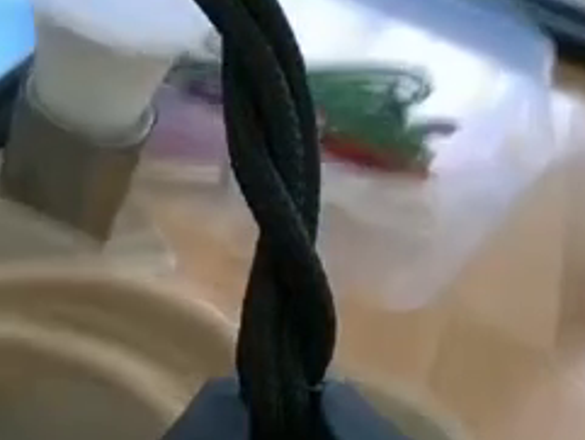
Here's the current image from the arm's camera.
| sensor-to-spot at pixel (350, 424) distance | 0.088 meters |
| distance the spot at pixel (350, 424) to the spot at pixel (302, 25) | 0.436 meters |
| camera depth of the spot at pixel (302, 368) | 0.106 meters |
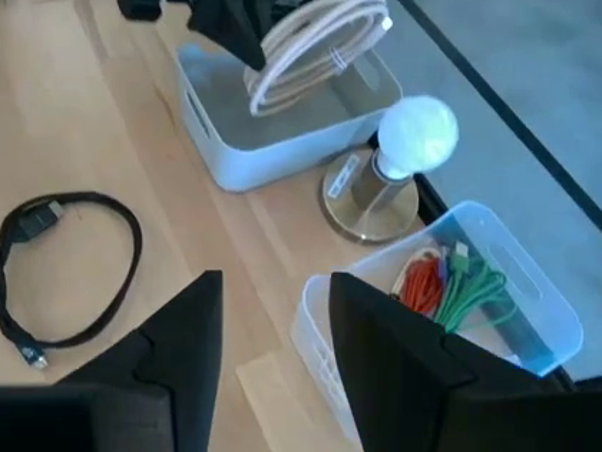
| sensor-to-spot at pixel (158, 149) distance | 0.460 meters |
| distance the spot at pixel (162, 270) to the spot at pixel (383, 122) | 0.225 meters |
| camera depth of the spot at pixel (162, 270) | 0.407 meters |
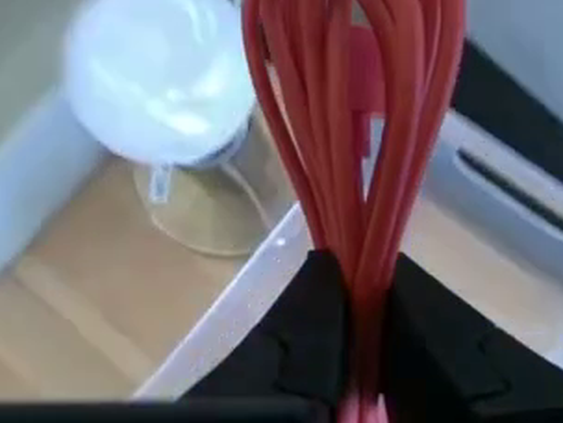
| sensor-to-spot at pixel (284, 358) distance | 0.067 meters |
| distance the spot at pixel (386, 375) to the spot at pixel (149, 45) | 0.114 meters |
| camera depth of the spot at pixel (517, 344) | 0.071 meters |
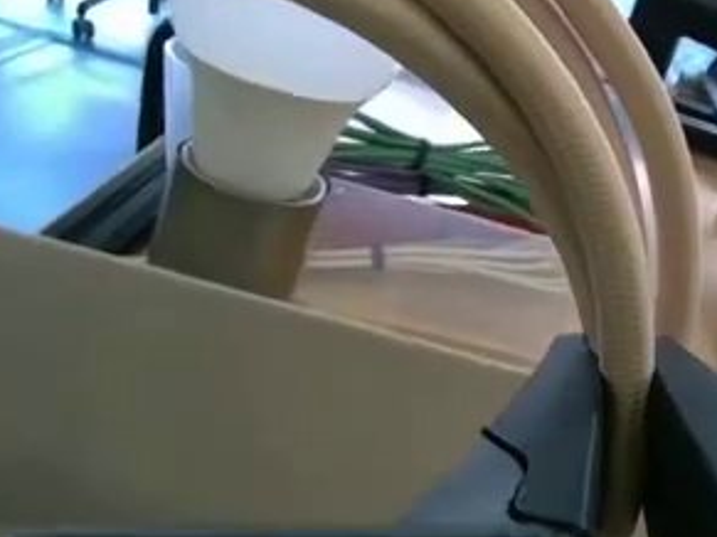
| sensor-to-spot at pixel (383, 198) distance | 0.345 meters |
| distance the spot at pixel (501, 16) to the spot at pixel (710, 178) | 0.520 meters |
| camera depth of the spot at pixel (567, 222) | 0.084 meters |
